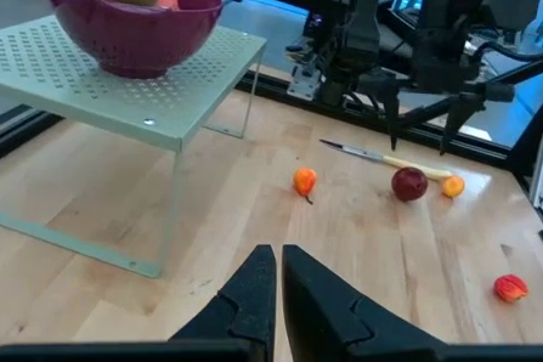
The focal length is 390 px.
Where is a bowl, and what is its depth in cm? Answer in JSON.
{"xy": [140, 39], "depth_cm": 29.7}
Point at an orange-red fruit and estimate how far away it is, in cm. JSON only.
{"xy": [509, 287], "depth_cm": 43.4}
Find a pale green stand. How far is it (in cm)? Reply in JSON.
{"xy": [21, 62], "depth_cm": 33.3}
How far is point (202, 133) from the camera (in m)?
0.61
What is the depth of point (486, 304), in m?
0.43
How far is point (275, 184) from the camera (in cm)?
53.8
